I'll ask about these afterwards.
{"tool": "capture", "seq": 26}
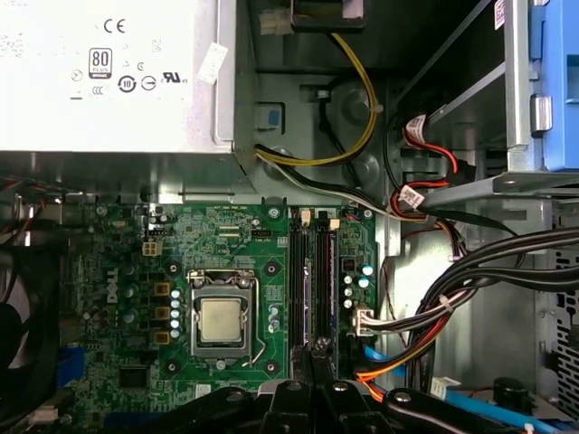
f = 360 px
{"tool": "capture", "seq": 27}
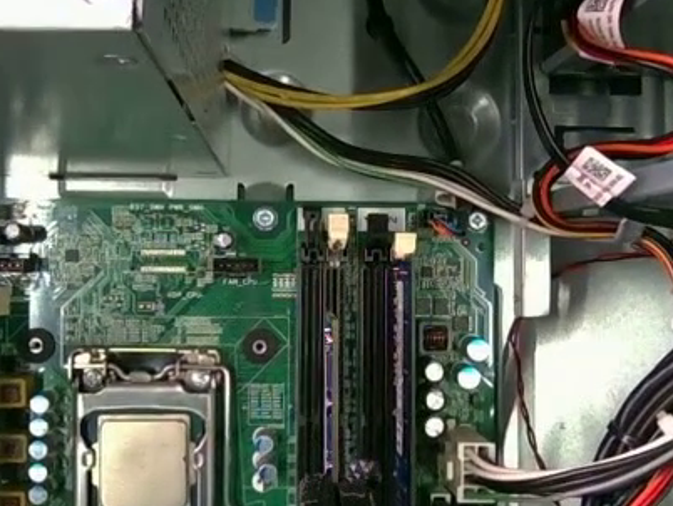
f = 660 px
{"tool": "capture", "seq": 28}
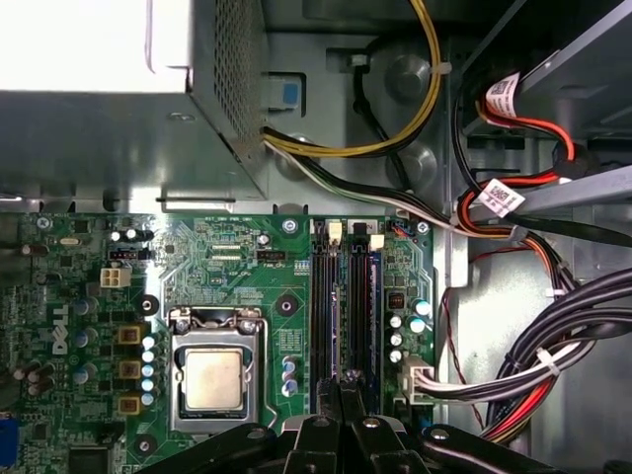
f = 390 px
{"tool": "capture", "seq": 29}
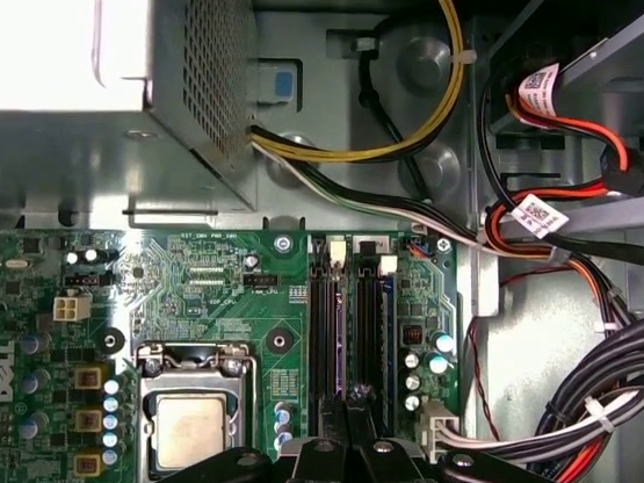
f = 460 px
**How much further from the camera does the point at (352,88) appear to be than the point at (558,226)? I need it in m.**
0.086 m

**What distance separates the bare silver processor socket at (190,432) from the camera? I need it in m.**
0.198 m

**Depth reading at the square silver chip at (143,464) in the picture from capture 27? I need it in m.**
0.215 m

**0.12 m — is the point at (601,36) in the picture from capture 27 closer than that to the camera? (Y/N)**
N

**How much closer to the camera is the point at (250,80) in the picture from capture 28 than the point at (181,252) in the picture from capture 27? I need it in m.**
0.068 m

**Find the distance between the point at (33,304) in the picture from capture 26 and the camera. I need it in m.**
0.210 m

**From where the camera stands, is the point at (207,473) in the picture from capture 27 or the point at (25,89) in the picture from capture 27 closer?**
The point at (25,89) in the picture from capture 27

